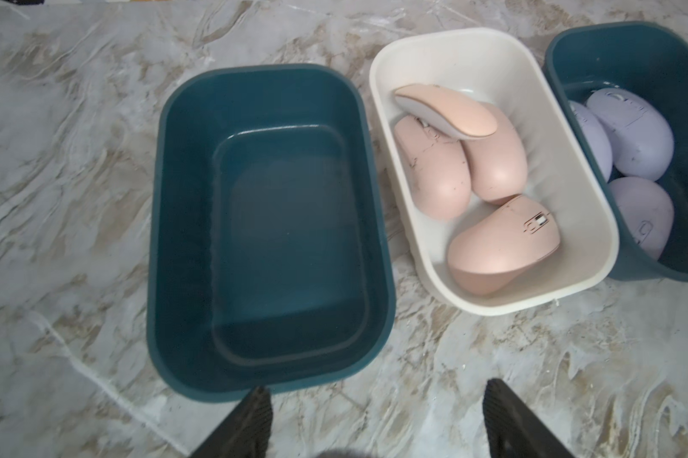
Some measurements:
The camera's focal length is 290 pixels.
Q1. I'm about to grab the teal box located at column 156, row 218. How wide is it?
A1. 16.2 cm

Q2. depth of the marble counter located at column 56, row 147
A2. 28.1 cm

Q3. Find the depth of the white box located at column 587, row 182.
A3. 23.3 cm

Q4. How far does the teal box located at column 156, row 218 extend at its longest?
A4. 24.0 cm

